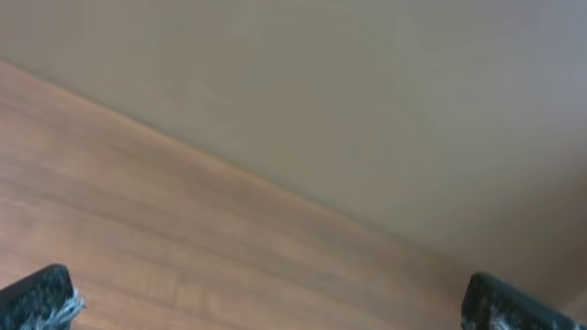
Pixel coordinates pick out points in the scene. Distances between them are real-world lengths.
Distance of pixel (x=260, y=77) relative to pixel (x=365, y=206)? Answer: 33.5 cm
Check whether the distance from the camera to pixel (x=336, y=4) is below 100 cm. Return a boolean. Answer: True
Guess how far pixel (x=264, y=309) is from the lens. Answer: 48.8 cm
Is the separation between pixel (x=365, y=206) and the camera under 60 cm? Return a boolean. Answer: False
I'm trying to tell which is farther from the camera, pixel (x=314, y=328) or pixel (x=260, y=77). Answer: Pixel (x=260, y=77)
At what distance from the camera does pixel (x=98, y=141) appear? Answer: 56.3 cm
